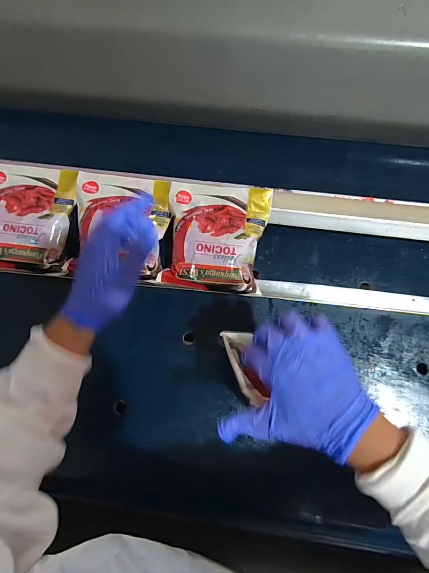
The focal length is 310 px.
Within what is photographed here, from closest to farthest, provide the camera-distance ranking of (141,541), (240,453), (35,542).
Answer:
(35,542)
(141,541)
(240,453)

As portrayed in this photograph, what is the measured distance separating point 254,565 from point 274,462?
0.114m

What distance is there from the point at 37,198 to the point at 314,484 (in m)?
0.551

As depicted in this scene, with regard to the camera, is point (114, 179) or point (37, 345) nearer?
point (37, 345)

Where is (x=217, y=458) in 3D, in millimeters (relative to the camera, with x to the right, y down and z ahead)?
(4, 237, 427)

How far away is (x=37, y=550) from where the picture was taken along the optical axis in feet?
0.882

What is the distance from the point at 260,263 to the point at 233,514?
0.343 meters

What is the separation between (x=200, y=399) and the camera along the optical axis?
0.449 meters

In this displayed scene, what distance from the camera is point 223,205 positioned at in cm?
44.9

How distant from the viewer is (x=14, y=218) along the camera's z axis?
17.81 inches

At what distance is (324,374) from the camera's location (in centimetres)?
27.5

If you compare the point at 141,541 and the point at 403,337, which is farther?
the point at 403,337

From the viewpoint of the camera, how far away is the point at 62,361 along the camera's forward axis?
0.291 m

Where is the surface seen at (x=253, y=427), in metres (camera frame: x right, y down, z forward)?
(0.037, 0.134, 0.293)

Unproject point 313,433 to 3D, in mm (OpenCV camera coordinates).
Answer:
(85, 127, 267)

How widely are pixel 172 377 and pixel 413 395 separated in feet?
1.113

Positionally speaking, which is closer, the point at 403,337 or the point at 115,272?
the point at 115,272

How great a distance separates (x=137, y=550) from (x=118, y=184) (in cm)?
45.0

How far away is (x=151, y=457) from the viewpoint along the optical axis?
16.49 inches

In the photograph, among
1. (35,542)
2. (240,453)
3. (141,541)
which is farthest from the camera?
(240,453)

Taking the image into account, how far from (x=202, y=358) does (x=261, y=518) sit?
216 millimetres

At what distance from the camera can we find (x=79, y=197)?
1.513 ft

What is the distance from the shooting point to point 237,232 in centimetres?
43.0
